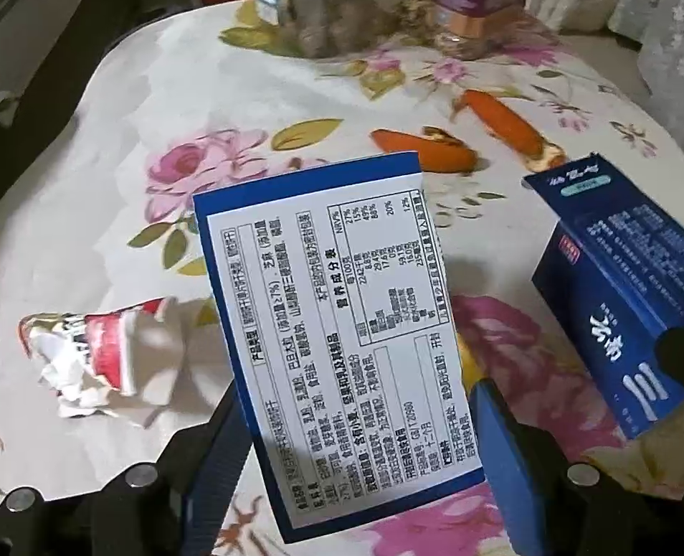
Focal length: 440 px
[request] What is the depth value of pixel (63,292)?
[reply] Approximately 24.5 centimetres
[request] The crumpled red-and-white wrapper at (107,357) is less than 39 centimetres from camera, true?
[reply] Yes
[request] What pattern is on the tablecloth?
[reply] It has pink flowers with green and yellowish leaves on a pale background.
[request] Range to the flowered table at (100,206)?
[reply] Approximately 27.5 centimetres
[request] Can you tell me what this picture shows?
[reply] My gripper is at a blue-and-white box panel covered in printed text, over a table with a floral cloth, a dark blue box, a crumpled wrapper and two orange items.
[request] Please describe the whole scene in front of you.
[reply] I see a table with a flowered cloth, and a white panel with blue edges and dense printed text is in front of my two dark gripper fingers. A crumpled wrapper lies on the left, and a dark blue box with white writing is on the right. Two orange, elongated items lie further back, with some containers near the far edge.
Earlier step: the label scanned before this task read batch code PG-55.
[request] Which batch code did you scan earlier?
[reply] PG-55
